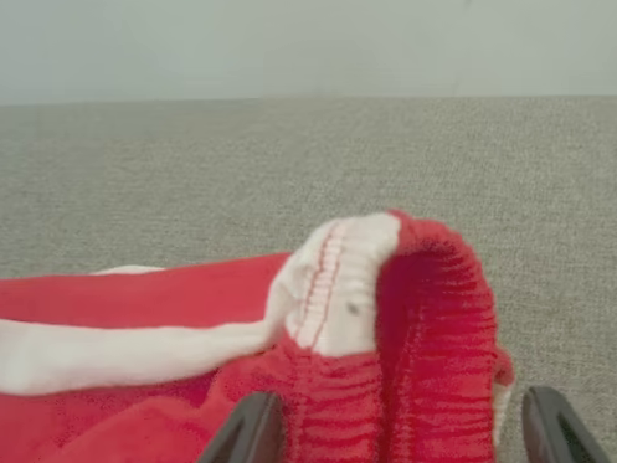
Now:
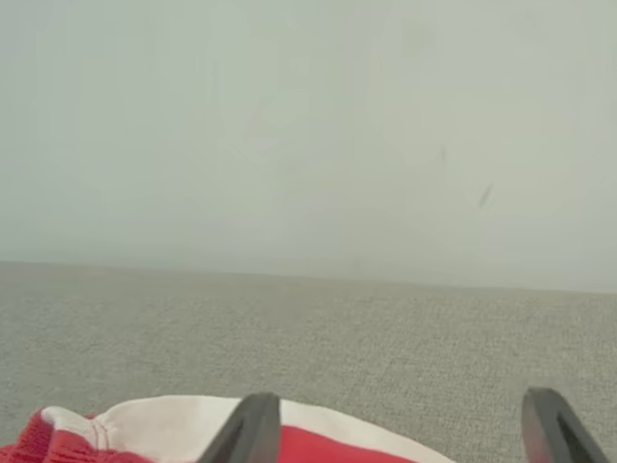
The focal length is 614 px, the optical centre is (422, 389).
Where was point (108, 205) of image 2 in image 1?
[16, 39]
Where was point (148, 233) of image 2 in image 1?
[68, 73]
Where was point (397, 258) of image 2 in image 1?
[366, 85]
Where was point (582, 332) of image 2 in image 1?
[596, 130]
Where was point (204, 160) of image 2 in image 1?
out of view
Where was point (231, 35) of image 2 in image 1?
out of view
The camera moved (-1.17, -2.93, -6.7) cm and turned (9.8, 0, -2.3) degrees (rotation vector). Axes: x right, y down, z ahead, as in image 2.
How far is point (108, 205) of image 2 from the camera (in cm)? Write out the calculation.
In image 1: (16, 39)
Lens distortion: too large to triangulate
Depth ≈ 58.9 cm
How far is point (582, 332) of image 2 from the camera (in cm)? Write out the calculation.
In image 1: (596, 130)
Lens distortion: small
With the camera's turn undone = (596, 130) rotated by (-9.8, 0, 2.3) degrees = (594, 253)
Disparity in y = 253 - 332 = -79 px
Pixels from centre = 253 - 389 = -136 px
Depth = (focal length * move down - pixels from centre * move ahead) / disparity = (614 * (-2.93) - (-136) * (-6.7)) / (-79) = (-1799.02 - 911.2) / (-79) = -2710.22 / (-79) = 34.3 cm
